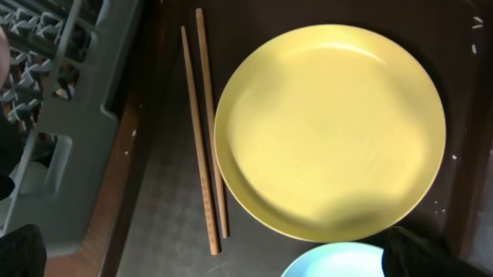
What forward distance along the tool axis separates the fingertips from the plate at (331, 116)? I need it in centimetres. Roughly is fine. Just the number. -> 21
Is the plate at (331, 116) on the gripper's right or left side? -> right
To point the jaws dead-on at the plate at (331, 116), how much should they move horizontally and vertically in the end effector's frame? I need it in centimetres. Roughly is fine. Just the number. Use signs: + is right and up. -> [11, -4]
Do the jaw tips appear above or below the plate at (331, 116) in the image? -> below
